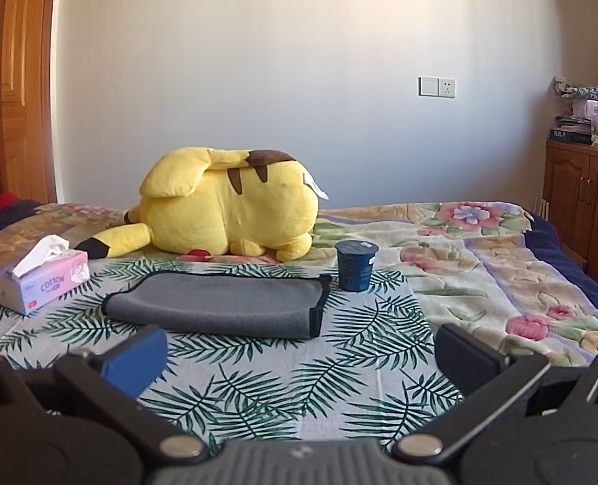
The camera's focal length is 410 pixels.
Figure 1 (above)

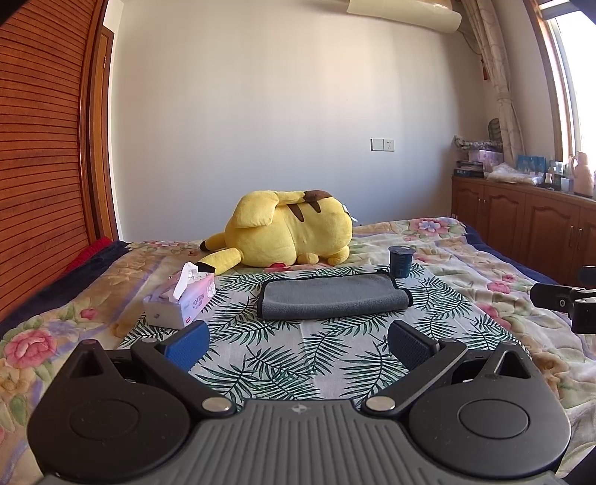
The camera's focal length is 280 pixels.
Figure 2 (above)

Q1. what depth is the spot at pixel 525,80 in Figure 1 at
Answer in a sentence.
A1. That's 1.580 m.

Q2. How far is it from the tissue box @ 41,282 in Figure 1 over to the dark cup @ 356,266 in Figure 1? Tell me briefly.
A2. Somewhere around 0.482 m.

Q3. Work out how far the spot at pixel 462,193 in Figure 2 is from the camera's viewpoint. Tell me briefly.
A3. Maybe 1.717 m.

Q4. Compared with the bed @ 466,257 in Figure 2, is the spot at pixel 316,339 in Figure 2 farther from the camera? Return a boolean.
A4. False

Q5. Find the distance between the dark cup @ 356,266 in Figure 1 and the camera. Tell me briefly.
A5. Roughly 0.607 m.

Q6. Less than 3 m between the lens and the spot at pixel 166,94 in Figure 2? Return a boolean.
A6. True

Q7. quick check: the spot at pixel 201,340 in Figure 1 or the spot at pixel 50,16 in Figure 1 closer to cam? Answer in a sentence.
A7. That would be the spot at pixel 201,340 in Figure 1.

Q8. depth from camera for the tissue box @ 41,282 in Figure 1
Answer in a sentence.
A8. It's 0.519 m away.

